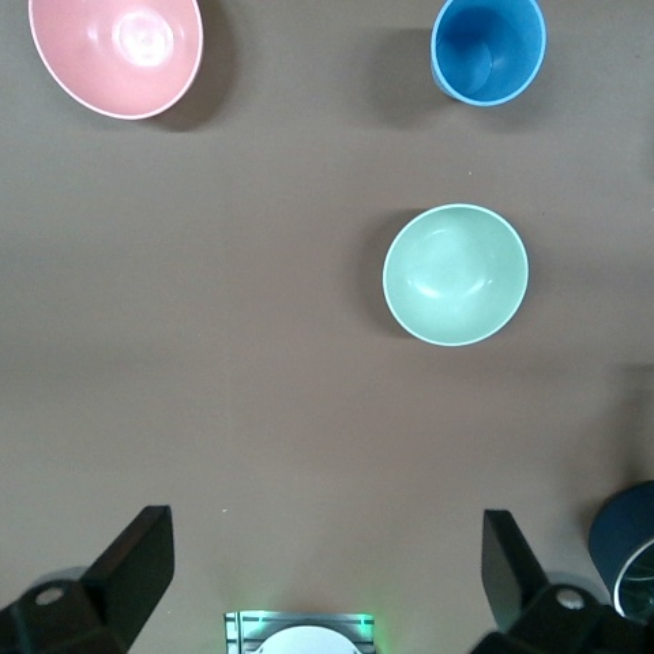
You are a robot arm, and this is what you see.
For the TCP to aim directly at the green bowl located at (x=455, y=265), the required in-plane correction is ten centimetres to the right and eight centimetres up.
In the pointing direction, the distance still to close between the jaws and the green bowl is thirty-eight centimetres.
